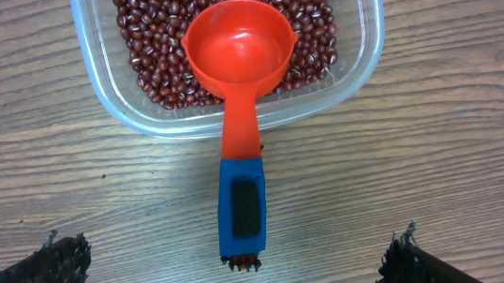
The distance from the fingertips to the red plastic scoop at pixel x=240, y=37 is 14.8 cm.
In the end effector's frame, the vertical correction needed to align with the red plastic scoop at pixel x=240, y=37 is 5.1 cm up.
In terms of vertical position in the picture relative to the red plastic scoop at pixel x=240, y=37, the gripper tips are further down.
